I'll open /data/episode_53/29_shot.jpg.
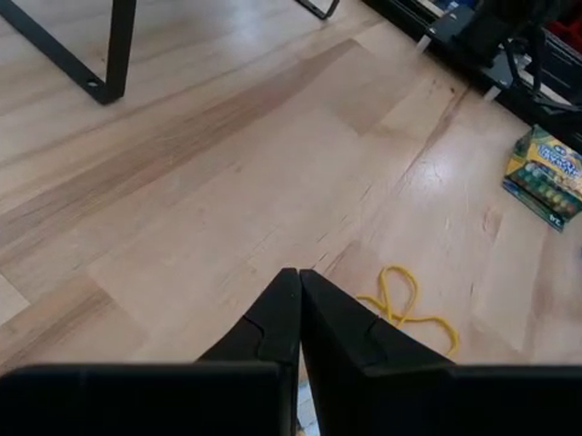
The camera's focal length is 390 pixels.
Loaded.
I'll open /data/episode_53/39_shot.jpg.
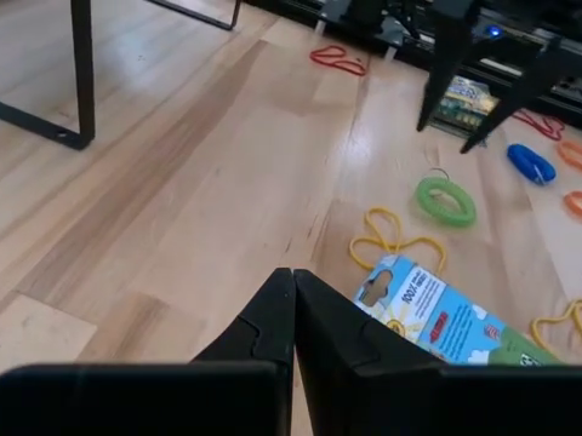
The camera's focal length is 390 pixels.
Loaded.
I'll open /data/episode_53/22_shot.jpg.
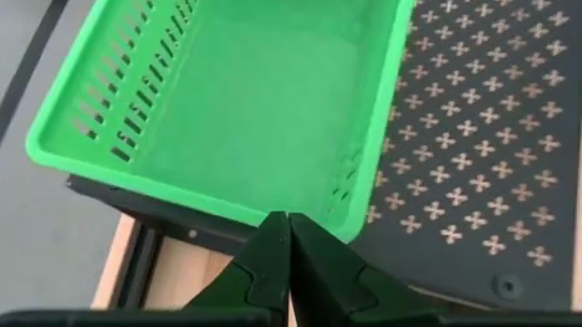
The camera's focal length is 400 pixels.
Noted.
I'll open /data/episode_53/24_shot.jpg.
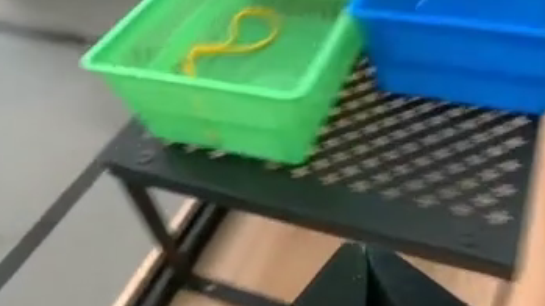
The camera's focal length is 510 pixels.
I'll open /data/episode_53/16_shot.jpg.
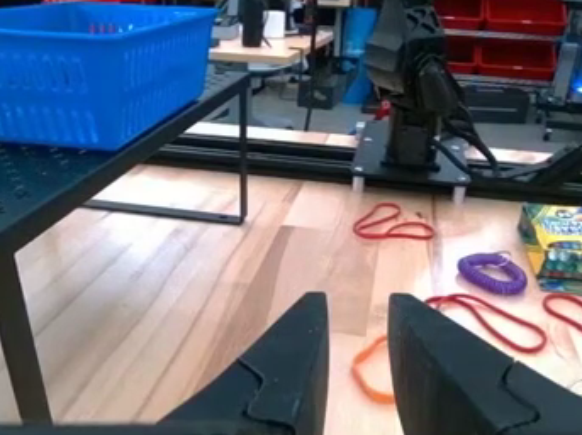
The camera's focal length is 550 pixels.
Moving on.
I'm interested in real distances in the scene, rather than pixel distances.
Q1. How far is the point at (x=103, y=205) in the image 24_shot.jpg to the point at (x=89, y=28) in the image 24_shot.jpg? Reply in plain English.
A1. About 111.2 cm, straight-line.

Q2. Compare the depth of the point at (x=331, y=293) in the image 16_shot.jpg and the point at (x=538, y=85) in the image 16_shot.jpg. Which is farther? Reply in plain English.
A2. The point at (x=538, y=85) in the image 16_shot.jpg is farther.

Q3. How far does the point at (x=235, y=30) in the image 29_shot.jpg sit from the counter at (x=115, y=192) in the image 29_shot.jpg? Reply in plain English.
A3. approx 22.4 cm

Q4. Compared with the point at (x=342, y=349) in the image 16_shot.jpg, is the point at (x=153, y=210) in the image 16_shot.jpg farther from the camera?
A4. yes

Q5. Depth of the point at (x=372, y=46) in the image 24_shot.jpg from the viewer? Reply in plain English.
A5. Maybe 25.1 cm.

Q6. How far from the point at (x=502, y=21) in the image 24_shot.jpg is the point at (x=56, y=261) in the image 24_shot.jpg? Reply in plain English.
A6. About 146.0 cm, straight-line.

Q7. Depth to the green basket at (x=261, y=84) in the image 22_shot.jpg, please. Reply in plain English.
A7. Close to 19.4 cm.

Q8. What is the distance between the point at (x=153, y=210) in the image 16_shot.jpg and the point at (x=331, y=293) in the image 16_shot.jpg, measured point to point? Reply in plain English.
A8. approx 21.4 cm

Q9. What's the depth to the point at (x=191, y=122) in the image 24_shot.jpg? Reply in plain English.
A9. About 24.9 cm.

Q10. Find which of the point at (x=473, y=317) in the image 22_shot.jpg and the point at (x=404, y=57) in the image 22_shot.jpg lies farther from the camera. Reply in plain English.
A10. Looks like the point at (x=404, y=57) in the image 22_shot.jpg.

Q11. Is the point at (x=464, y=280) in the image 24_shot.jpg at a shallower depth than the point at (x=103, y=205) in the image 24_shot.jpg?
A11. yes

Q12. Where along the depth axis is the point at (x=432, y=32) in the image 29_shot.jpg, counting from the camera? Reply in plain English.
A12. The camera is 50.3 cm from the point at (x=432, y=32) in the image 29_shot.jpg.

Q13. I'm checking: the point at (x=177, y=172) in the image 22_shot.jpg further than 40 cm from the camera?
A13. no

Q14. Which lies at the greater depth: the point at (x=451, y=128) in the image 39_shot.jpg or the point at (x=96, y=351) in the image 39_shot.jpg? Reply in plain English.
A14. The point at (x=451, y=128) in the image 39_shot.jpg sits farther back.

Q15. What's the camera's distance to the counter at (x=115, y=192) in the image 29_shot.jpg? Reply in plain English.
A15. That's 20.9 cm.

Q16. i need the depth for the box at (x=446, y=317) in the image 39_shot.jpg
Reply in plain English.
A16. 21.3 cm.

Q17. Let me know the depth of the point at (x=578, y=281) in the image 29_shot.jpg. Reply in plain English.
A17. About 35.0 cm from the camera.

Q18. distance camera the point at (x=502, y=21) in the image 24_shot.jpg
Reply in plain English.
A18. It's roughly 30.3 cm from the lens.

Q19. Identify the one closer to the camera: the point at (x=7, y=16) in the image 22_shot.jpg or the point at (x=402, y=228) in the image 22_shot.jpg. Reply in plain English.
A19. It's the point at (x=402, y=228) in the image 22_shot.jpg.

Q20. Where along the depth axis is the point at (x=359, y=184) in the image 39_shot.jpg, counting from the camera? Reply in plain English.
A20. About 32.7 cm from the camera.

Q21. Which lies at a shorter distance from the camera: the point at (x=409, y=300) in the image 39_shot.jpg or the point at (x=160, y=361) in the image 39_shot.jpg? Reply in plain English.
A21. It's the point at (x=160, y=361) in the image 39_shot.jpg.

